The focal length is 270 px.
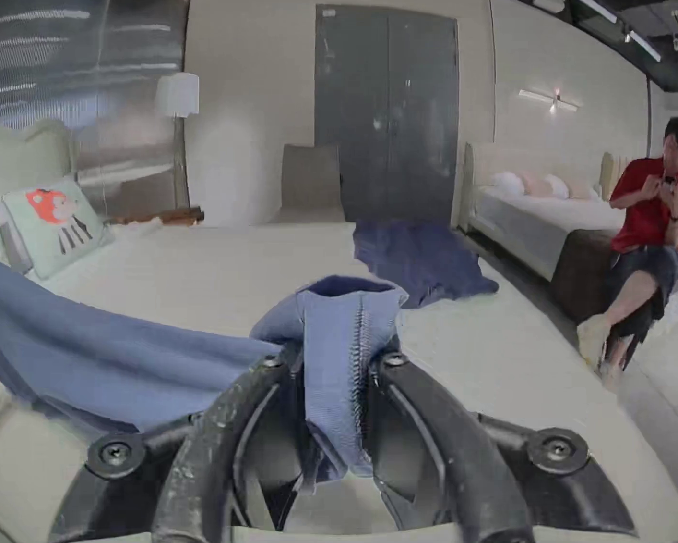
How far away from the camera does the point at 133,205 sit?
1.678 metres

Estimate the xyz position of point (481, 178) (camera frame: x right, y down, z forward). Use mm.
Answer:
(1376, -854, 2290)

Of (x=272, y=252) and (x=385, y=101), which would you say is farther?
(x=385, y=101)

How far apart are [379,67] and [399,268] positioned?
234.5 centimetres

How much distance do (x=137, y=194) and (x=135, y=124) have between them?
56.6 cm

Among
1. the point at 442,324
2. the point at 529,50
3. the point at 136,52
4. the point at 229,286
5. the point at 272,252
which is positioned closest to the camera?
the point at 442,324

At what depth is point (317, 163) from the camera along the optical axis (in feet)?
5.276

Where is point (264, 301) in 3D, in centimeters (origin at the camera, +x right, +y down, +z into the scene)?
(-16.3, 6.7, 58.4)

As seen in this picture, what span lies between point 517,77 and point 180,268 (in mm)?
3387

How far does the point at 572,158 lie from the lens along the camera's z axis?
88.78 inches

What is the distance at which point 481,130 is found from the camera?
90.79 inches

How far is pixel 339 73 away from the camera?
6.804 feet

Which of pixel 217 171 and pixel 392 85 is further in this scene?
pixel 217 171

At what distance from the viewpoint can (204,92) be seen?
80.96 inches

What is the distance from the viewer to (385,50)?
1.969 metres

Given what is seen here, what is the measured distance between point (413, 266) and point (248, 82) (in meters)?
2.459

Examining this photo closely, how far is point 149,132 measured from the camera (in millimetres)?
1715

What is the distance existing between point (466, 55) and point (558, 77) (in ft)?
4.344

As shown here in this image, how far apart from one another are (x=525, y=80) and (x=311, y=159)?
2.620 m

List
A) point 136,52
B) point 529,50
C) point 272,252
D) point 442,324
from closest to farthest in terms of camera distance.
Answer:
point 442,324
point 272,252
point 136,52
point 529,50

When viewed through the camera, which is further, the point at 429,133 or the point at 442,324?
the point at 429,133

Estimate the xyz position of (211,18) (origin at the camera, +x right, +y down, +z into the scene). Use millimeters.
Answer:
(-1321, -2472, 1717)

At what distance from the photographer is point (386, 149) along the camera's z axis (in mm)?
2410
